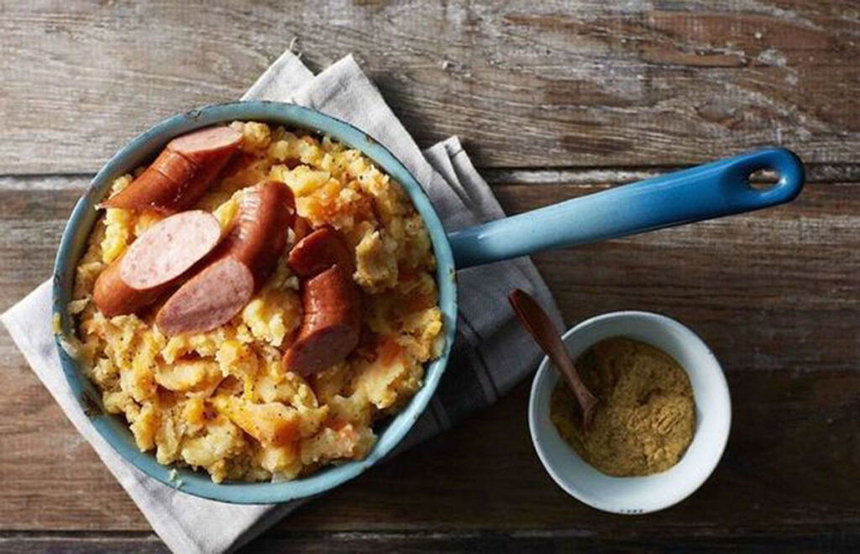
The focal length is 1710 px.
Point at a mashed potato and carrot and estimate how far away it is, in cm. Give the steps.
Position in the image: (242, 357)
Edge pixels: (133, 435), (415, 210)
Apparent size = √((415 - 133)² + (435 - 210)²) = 361 px
Physical size ≈ 17.4 cm
Depth = focal length × physical size / apparent size = 1710 × 17.4 / 361 = 82.4 cm
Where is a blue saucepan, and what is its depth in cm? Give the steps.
Position in the image: (451, 256)
Edge pixels: (59, 339), (801, 169)
Apparent size = √((801 - 59)² + (339 - 169)²) = 761 px
Physical size ≈ 36.9 cm
Depth = focal length × physical size / apparent size = 1710 × 36.9 / 761 = 82.9 cm
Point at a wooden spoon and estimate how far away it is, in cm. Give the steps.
Position in the image: (553, 348)
Edge pixels: (516, 288), (594, 415)
Apparent size = √((594 - 516)² + (415 - 288)²) = 149 px
Physical size ≈ 7.7 cm
Depth = focal length × physical size / apparent size = 1710 × 7.7 / 149 = 88.4 cm
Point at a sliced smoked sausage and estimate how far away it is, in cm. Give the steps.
Position in the image: (233, 263)
Edge pixels: (175, 334), (290, 191)
Apparent size = √((290 - 175)² + (334 - 191)²) = 184 px
Physical size ≈ 8.6 cm
Depth = focal length × physical size / apparent size = 1710 × 8.6 / 184 = 79.9 cm
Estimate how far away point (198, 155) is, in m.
0.818
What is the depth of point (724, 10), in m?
0.945
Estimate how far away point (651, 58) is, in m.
0.944
